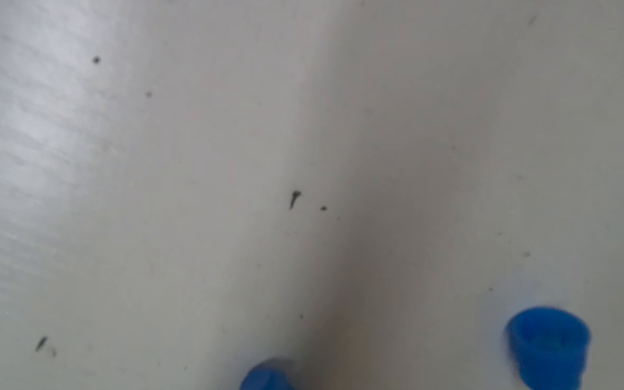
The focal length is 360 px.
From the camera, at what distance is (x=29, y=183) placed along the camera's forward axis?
6.8 centimetres

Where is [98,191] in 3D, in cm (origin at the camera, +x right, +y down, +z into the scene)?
(-4.6, -0.1, 7.1)

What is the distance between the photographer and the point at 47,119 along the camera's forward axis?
6.7 cm

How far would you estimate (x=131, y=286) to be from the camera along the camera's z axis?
0.253 ft

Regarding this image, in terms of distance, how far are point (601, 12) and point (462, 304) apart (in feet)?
0.234

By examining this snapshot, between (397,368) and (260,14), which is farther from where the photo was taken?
(397,368)

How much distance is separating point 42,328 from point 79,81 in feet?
0.173

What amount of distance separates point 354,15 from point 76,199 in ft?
0.225

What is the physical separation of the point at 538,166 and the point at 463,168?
0.021 m

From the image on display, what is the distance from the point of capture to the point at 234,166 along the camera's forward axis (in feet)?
0.257

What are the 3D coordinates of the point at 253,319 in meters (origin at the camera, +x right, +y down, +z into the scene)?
(-0.015, 0.030, 0.087)

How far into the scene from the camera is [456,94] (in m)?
0.089

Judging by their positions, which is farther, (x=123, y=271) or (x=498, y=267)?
(x=498, y=267)

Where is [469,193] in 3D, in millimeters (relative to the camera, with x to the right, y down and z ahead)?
(39, 0, 95)

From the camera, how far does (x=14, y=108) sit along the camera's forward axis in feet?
0.212

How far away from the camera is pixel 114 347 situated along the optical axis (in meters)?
0.079

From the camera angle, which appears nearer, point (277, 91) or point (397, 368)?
point (277, 91)

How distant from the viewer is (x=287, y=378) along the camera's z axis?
0.093m

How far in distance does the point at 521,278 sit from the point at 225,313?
82mm

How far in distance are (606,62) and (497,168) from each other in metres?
0.033

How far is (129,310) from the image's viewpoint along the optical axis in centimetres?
7.8
